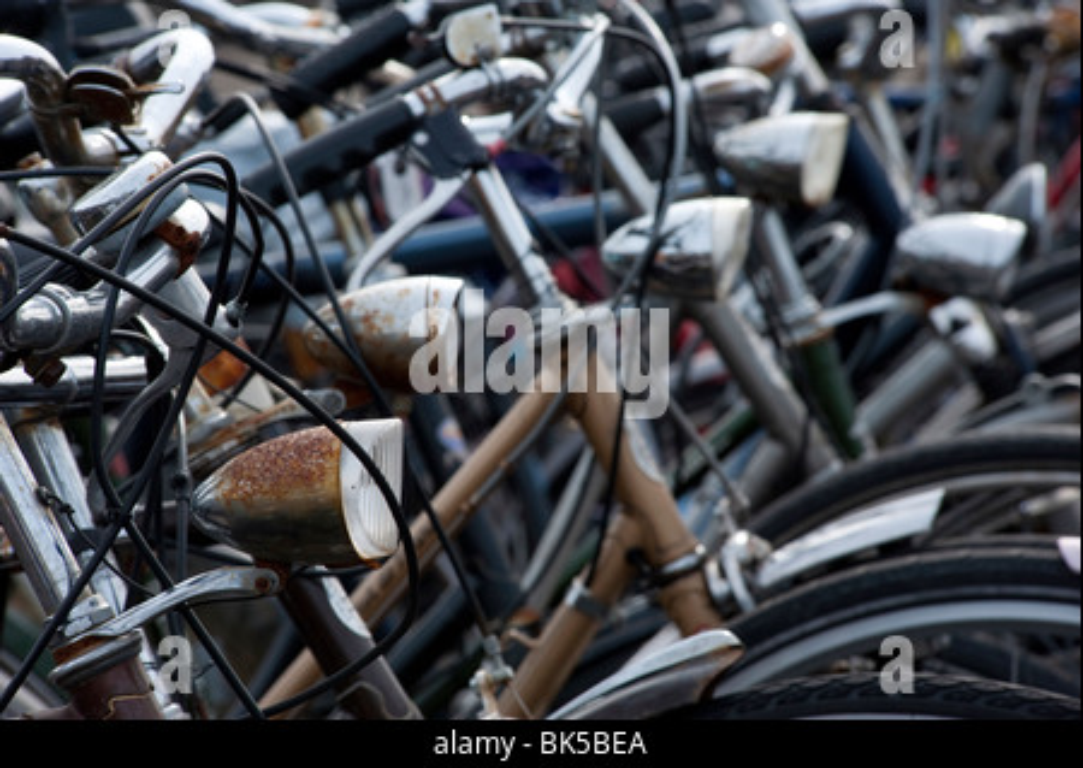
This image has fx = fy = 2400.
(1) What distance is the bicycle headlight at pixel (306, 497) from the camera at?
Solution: roughly 121cm
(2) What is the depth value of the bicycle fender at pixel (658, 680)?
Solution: roughly 143cm
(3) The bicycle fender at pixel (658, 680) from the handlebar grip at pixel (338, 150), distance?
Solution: roughly 40cm
